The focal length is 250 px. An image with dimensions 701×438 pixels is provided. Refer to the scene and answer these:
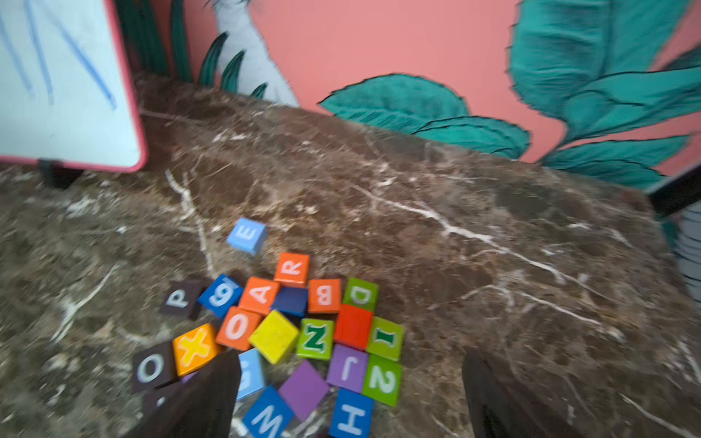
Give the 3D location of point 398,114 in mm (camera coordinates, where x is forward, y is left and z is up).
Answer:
(396, -83, 165)

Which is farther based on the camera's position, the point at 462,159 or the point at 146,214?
the point at 462,159

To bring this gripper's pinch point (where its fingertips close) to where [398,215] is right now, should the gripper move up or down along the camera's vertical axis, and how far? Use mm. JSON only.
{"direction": "up", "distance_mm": 61}

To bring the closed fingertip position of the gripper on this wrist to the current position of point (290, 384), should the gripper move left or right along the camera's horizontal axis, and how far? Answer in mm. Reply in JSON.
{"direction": "left", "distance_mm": 47}

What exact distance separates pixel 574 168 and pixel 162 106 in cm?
64.7

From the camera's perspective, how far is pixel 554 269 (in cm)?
28.9

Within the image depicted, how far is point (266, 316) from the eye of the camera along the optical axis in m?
0.230

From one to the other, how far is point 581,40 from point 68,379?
595mm

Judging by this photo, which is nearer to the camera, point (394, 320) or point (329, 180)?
point (394, 320)

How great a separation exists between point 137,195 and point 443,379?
38.5cm

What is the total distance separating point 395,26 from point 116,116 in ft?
1.116

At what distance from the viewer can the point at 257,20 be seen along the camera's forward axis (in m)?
0.346

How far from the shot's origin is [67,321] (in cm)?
22.7

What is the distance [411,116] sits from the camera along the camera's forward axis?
393 millimetres

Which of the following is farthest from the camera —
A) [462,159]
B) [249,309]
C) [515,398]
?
[462,159]

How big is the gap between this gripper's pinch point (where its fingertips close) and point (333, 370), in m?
0.131

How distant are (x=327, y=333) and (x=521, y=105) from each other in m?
0.377

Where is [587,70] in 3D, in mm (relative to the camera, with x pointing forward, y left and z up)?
(295, -289, 173)

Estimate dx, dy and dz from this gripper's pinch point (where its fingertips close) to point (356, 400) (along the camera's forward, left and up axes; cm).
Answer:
(10.4, -0.8, -8.2)

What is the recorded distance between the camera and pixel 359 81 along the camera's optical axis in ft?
1.225

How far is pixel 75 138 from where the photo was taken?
275 mm

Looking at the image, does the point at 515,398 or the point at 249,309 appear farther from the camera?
the point at 249,309

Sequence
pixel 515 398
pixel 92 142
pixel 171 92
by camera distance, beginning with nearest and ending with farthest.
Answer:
pixel 515 398
pixel 92 142
pixel 171 92

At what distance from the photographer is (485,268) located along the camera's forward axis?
283mm

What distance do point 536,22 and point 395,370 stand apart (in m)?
0.377

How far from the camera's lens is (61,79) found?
9.92 inches

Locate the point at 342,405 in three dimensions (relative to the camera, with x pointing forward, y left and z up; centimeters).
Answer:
(19.7, 0.3, -13.5)
